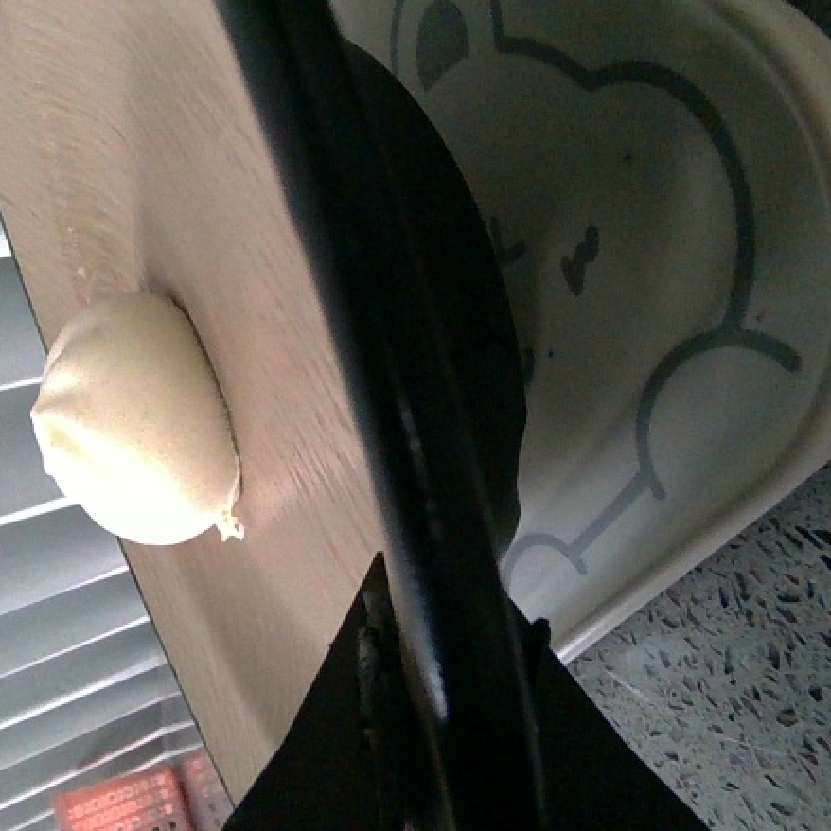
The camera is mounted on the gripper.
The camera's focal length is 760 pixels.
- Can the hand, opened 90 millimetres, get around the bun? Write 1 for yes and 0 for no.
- 1
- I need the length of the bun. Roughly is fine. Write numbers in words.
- fifty-nine millimetres
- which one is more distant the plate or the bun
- the bun
